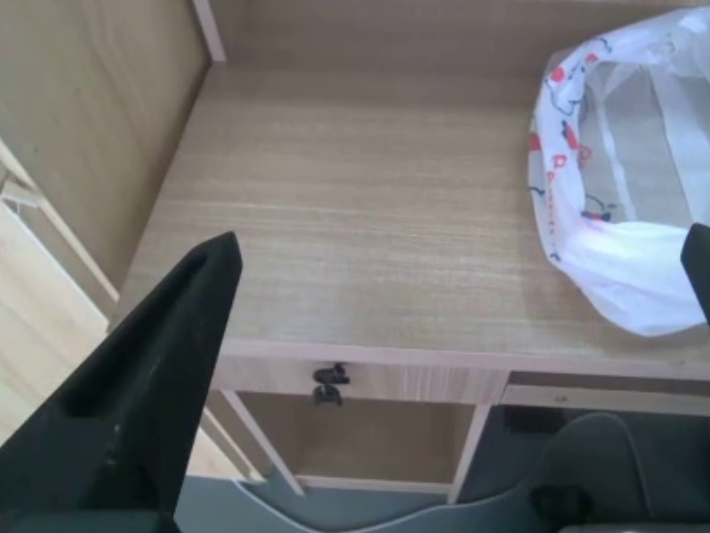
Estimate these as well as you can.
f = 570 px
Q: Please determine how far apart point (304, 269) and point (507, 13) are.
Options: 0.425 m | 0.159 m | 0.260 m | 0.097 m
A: 0.425 m
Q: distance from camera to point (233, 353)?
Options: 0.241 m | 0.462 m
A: 0.462 m
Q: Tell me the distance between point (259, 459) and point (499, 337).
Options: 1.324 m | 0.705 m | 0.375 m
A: 0.705 m
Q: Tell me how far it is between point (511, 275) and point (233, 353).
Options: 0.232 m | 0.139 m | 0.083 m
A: 0.232 m
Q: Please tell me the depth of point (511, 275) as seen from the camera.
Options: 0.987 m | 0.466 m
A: 0.466 m
